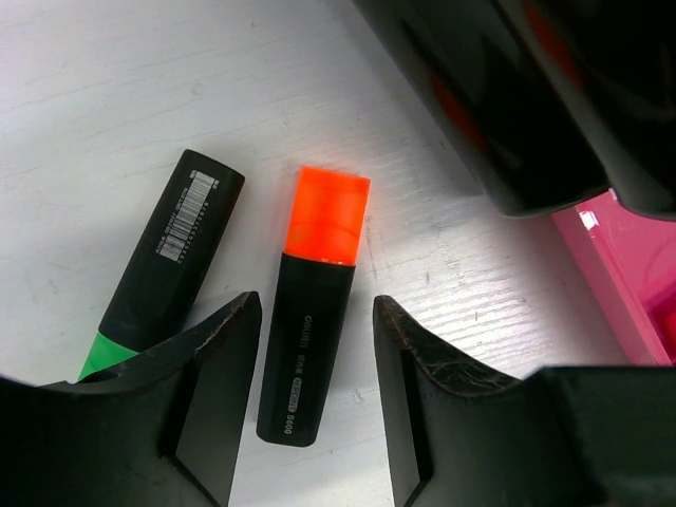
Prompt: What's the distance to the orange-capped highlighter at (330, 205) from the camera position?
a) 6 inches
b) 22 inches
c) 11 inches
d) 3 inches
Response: a)

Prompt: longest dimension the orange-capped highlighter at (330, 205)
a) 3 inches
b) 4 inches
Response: b)

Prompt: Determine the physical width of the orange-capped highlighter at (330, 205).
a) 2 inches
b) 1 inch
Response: b)

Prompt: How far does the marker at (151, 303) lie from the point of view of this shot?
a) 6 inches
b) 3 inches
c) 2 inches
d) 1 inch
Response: a)

